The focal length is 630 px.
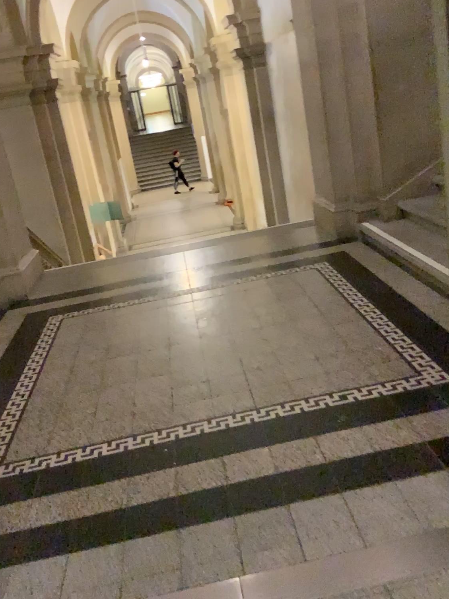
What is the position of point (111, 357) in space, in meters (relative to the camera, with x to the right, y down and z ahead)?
(-0.70, 0.36, 3.97)

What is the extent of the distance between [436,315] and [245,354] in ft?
3.70

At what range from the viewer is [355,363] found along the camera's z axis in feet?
10.9

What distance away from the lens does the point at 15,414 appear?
3434 millimetres

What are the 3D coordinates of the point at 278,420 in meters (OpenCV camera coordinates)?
(0.25, 0.55, 2.93)

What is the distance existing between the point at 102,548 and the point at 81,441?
32.1 inches

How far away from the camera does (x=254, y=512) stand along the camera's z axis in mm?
2341

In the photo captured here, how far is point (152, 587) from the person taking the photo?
209 cm

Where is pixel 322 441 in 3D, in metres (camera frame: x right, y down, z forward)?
(0.41, 0.59, 2.71)

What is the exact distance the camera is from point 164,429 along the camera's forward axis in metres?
3.03

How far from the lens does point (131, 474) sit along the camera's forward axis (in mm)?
2720

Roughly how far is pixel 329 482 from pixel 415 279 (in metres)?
2.18

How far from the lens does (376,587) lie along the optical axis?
1925mm

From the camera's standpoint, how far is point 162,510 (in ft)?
8.05

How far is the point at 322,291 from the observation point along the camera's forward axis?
4462mm
